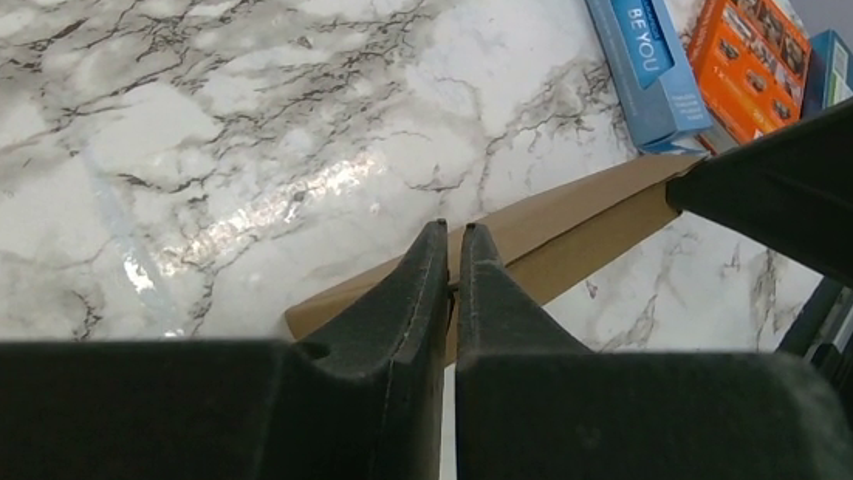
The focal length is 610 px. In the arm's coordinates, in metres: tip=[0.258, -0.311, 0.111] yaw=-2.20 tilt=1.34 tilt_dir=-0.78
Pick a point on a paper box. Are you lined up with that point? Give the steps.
Paper box: pixel (565, 233)
Where the gripper would land if it went straight down: (317, 306)
Offset right in the picture ≈ 0.047 m
Offset up in the picture ≈ 0.013 m
Picture right, in the arm's axes = (cos(yaw), sin(yaw)) = (cos(-2.20), sin(-2.20)) = (-0.589, -0.808)
Picture up, in the arm's axes = (-sin(yaw), cos(yaw)) = (0.808, -0.589)
Move = offset right × picture right + offset up × picture up = 0.047 × (-0.589, -0.808) + 0.013 × (0.808, -0.589) = (-0.017, -0.046) m
New position = tip + move = (0.258, -0.311) + (-0.017, -0.046) = (0.241, -0.357) m
Distance to move = √((-0.017)² + (-0.046)²) = 0.049 m
Lined up (within 0.02 m)? 0.049 ≥ 0.02, so no
